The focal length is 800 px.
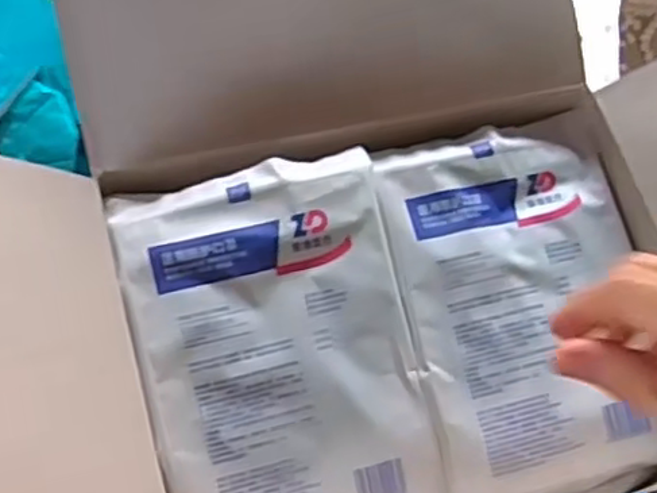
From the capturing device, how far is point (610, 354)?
0.899ft

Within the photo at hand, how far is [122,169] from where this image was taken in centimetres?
38.8

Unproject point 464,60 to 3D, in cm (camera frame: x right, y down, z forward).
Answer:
(7.1, -9.6, 41.7)

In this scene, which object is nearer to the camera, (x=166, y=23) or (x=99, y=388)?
(x=99, y=388)

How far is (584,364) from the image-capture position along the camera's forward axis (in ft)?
0.912

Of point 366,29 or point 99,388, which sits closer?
point 99,388

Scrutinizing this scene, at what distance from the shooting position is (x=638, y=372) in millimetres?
270

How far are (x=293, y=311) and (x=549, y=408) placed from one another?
5.19 inches

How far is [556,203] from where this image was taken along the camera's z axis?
16.12 inches

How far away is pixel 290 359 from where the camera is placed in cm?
37.0

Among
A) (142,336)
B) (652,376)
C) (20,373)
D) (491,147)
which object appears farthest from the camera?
(491,147)

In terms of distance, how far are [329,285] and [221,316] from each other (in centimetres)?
5.3

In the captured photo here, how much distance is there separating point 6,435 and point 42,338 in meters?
0.043

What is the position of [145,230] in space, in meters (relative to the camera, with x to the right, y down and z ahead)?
(-0.086, -0.007, 0.377)

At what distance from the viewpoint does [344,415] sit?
1.215 feet

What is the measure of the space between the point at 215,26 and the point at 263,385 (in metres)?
0.179

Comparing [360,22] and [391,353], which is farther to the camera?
[360,22]

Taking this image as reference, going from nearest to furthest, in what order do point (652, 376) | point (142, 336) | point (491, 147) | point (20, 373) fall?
point (652, 376)
point (20, 373)
point (142, 336)
point (491, 147)

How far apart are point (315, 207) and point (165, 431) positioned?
0.124m

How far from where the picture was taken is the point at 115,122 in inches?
15.20

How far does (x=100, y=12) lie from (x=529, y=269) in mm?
240

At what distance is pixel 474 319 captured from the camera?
0.386 metres

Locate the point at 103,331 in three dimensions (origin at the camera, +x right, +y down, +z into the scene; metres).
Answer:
(-0.096, 0.036, 0.340)
